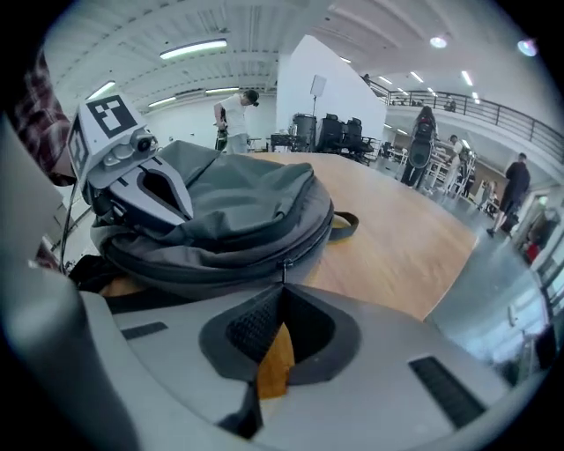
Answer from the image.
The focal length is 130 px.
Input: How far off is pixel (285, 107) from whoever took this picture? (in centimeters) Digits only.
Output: 262.9
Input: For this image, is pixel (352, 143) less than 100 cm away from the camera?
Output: No.
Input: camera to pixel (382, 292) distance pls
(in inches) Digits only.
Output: 5.6
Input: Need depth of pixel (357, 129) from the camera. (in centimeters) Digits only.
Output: 284.2
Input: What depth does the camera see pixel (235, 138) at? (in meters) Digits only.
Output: 1.859
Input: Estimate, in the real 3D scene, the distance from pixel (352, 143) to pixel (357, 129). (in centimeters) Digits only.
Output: 44.3
